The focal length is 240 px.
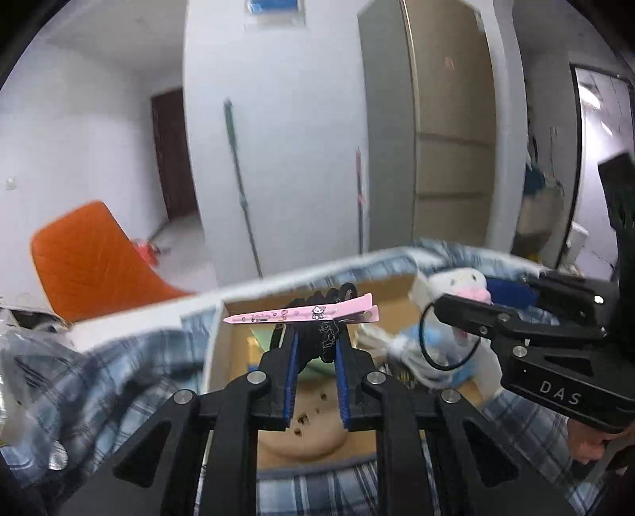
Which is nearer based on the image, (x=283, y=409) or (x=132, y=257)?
(x=283, y=409)

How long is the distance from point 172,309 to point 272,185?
3.353 ft

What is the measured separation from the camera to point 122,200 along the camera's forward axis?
6.685 ft

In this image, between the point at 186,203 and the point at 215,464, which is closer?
the point at 215,464

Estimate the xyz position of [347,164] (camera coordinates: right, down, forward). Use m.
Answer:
(0.163, -0.571, 1.254)

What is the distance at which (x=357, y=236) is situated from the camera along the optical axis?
1476 mm

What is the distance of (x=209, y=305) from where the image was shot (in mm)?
324

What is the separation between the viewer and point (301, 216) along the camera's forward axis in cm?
133.2

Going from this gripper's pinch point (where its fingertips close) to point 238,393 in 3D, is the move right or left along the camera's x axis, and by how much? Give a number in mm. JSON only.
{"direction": "left", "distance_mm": 26}

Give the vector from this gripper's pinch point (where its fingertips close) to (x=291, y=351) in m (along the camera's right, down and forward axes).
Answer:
(-0.010, 0.000, -0.032)

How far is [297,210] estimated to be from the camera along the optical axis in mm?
1310

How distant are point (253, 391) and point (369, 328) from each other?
178mm

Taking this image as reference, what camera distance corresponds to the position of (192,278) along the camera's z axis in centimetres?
189.8

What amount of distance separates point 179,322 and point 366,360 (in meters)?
0.290

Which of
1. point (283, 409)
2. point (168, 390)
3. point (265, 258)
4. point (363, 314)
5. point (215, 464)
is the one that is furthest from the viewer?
point (265, 258)

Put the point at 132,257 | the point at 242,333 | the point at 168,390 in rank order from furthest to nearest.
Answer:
the point at 132,257
the point at 242,333
the point at 168,390

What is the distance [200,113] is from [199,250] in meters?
1.706

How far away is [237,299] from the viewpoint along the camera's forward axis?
10.24 inches

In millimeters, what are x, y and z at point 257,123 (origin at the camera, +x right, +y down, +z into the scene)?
(-298, -720, 1040)

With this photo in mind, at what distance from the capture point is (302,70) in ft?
3.107

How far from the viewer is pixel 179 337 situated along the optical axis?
213mm

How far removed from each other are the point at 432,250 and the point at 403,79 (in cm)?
79.9

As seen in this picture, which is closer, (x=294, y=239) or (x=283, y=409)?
(x=283, y=409)

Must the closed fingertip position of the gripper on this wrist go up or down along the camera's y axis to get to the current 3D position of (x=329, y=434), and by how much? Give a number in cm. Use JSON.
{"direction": "down", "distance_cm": 8.5}

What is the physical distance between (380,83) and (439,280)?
3.890 ft

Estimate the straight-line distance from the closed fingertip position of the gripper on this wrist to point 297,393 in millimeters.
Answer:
74

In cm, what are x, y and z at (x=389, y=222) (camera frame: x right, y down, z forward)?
(36.9, -23.1, 119.3)
